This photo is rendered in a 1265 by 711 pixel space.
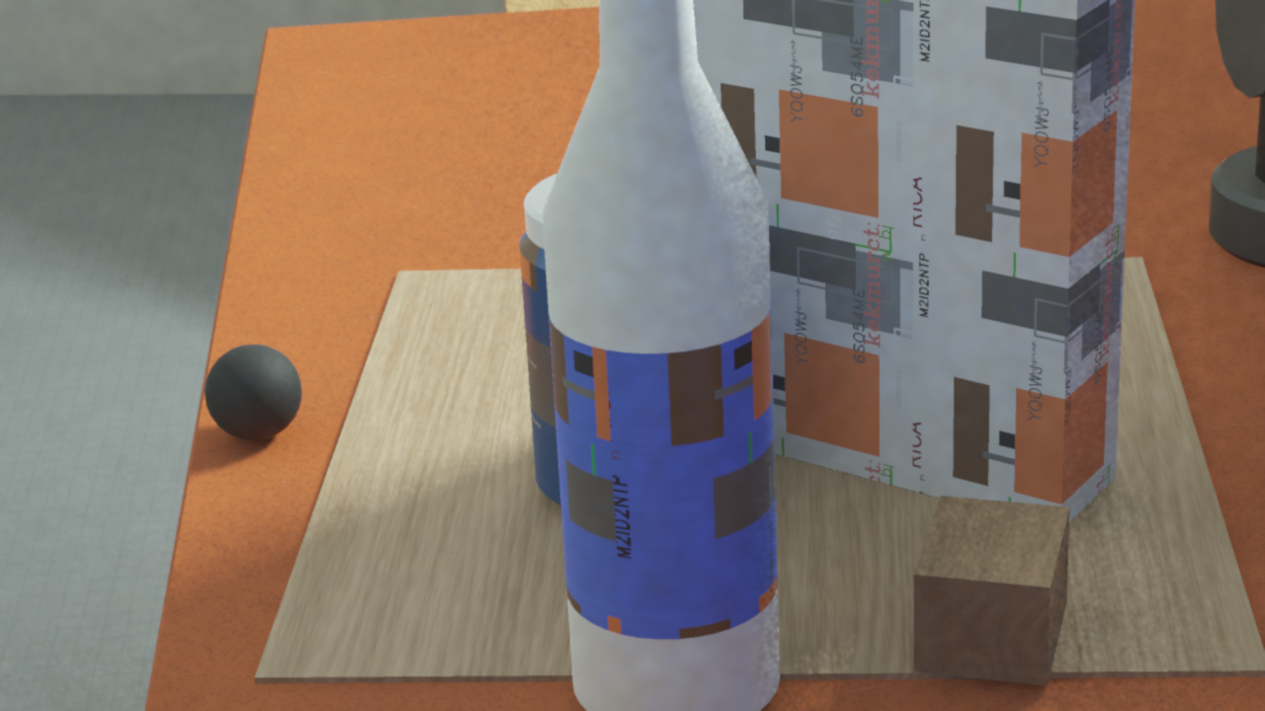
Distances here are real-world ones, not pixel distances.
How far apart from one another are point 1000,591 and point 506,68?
752 millimetres

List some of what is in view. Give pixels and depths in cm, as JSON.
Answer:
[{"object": "ball", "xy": [253, 392], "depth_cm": 110.6}]

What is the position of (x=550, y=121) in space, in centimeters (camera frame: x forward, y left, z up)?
(148.9, 4.8, 13.7)

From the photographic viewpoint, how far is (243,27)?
12.064 feet

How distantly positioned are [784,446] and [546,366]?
0.402 ft

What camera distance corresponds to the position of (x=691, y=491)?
0.86m

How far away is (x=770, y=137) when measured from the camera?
102.8 centimetres

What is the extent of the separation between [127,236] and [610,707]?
2.43 meters

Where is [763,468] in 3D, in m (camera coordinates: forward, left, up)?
(0.877, -0.045, -0.039)

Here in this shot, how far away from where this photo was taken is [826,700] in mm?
922

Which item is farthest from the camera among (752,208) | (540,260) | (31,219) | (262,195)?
(31,219)

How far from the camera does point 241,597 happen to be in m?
1.01

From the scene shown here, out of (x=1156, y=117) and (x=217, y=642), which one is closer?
(x=217, y=642)

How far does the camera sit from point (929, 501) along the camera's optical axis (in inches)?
41.26

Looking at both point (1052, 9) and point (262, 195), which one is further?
point (262, 195)

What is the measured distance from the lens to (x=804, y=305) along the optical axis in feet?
3.45

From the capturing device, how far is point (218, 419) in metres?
1.11

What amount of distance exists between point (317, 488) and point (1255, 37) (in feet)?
1.63
